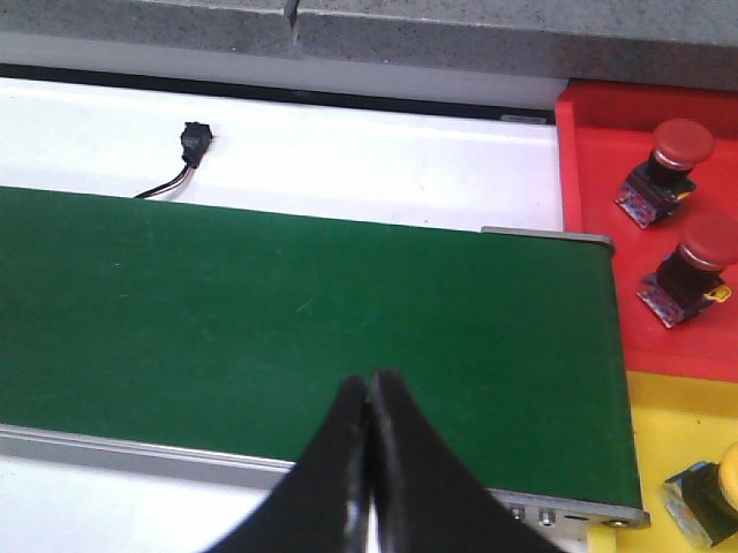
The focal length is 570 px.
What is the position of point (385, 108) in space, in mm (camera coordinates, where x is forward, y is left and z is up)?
(502, -18, 136)

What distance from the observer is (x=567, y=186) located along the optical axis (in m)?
0.41

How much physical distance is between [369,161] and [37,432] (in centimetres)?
30.1

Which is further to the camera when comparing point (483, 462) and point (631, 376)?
point (631, 376)

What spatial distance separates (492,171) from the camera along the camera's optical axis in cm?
46.0

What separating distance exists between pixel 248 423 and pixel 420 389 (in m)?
0.09

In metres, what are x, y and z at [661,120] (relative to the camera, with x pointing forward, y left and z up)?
(0.460, -0.237, 0.115)

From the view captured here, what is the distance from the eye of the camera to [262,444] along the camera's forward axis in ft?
0.91

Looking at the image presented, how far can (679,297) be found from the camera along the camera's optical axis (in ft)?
1.17

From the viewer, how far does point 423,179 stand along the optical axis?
0.46 metres

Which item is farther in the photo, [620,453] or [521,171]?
[521,171]

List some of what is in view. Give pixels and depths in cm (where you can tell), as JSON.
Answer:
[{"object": "red tray", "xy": [600, 230]}, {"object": "yellow tray", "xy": [680, 427], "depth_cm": 34.3}]

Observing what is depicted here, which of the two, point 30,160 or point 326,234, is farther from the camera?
point 30,160

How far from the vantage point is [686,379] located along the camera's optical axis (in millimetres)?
330

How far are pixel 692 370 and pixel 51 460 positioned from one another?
1.232 feet

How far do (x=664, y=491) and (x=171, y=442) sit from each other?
265 millimetres

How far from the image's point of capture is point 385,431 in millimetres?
90

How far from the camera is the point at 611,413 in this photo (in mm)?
283
